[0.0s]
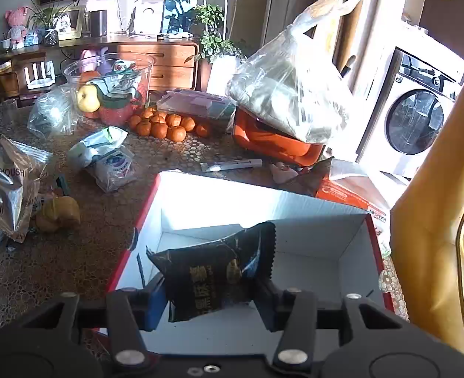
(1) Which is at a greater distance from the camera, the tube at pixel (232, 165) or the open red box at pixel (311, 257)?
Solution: the tube
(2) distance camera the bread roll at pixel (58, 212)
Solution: 33.7 centimeters
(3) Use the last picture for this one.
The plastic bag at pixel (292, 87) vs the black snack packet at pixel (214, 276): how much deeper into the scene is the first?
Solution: 32.8 centimeters
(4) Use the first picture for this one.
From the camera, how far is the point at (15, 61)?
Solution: 148.7 centimeters
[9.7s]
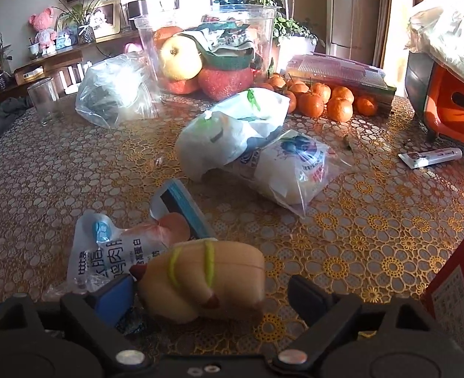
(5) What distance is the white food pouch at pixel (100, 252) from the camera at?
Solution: 17.9 centimeters
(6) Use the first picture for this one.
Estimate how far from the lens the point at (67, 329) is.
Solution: 5.8 centimeters
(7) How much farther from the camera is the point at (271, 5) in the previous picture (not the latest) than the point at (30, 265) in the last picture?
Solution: 122.1 centimeters
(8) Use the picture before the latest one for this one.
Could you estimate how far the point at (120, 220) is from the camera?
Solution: 40.2 centimeters
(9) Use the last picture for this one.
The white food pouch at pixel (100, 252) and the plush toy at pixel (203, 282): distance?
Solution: 10.3 centimeters
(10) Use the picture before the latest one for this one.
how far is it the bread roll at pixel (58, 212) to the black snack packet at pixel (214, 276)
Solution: 31.9 centimeters
